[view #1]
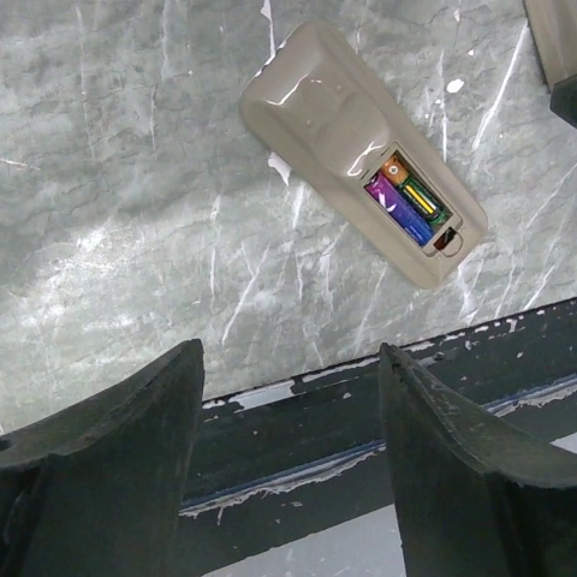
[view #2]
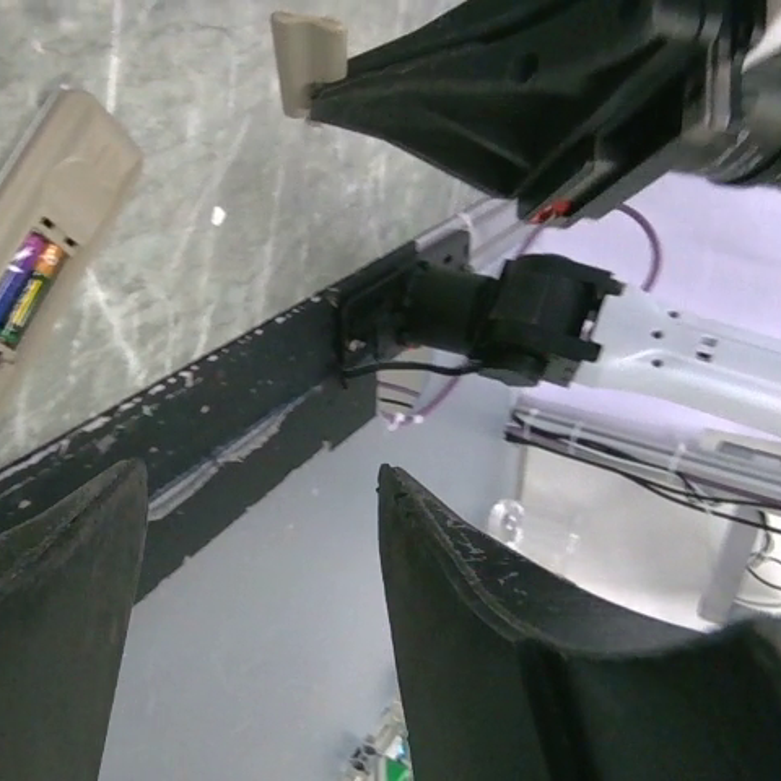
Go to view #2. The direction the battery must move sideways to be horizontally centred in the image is right.
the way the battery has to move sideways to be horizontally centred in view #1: left.
